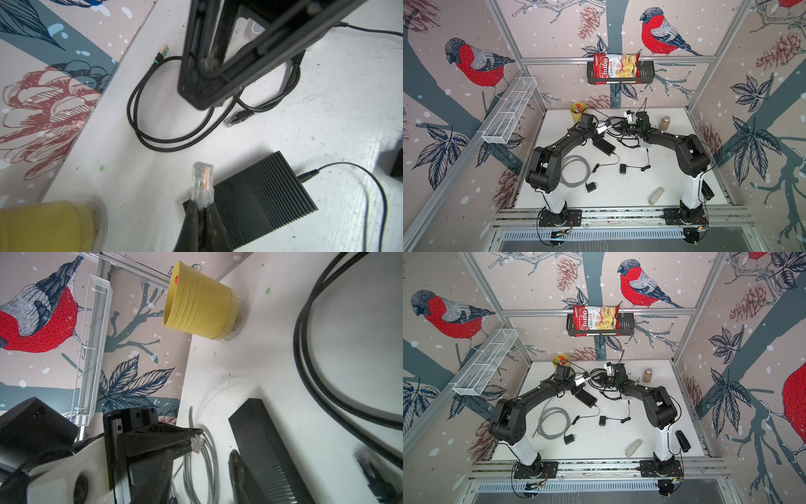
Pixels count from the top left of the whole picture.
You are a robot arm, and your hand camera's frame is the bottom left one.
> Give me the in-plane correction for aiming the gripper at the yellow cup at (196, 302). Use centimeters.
Left by 0.6 cm / up by 8.4 cm
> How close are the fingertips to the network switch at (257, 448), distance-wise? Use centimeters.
14.1 cm
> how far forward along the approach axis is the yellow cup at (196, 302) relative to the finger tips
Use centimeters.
22.1 cm
